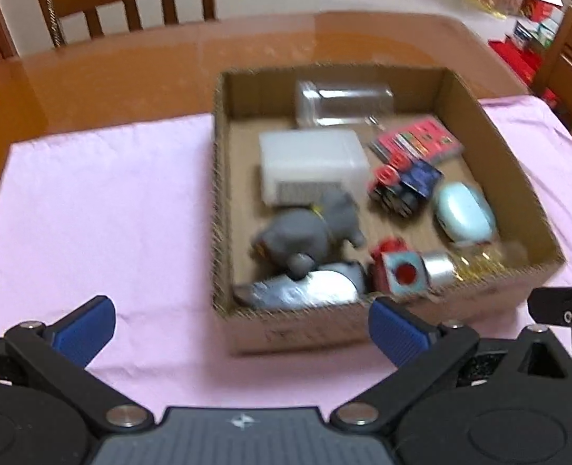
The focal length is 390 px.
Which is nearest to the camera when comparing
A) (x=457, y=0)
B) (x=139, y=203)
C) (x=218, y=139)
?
(x=218, y=139)

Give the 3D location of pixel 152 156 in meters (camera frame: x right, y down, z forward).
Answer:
(-0.134, -0.077, 0.375)

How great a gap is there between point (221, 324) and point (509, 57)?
177.4cm

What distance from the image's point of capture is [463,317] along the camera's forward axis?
0.276 metres

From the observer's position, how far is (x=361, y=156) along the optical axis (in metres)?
0.303

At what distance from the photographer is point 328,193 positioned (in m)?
0.284

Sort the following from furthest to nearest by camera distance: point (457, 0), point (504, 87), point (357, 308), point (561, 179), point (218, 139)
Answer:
1. point (457, 0)
2. point (504, 87)
3. point (561, 179)
4. point (218, 139)
5. point (357, 308)

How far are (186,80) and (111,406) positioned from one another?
18.05 inches

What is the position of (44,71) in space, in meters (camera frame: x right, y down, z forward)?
(-0.360, -0.242, 0.474)

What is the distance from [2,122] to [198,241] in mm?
350

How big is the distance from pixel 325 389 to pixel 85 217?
257 millimetres

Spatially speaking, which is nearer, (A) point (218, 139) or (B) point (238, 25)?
(A) point (218, 139)

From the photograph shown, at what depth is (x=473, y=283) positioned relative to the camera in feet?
0.728

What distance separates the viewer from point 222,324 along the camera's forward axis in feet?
0.704

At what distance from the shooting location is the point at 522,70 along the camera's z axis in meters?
1.354

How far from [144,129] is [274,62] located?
0.648ft

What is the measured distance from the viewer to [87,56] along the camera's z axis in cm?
49.2

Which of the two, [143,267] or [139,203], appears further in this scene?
[139,203]

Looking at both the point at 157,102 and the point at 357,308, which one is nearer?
the point at 357,308

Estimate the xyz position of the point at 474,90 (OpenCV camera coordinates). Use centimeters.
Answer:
(26.7, -19.0, 47.4)

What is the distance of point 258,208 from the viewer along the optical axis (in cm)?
32.9

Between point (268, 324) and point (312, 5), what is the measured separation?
2219 mm

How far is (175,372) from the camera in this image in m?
0.261
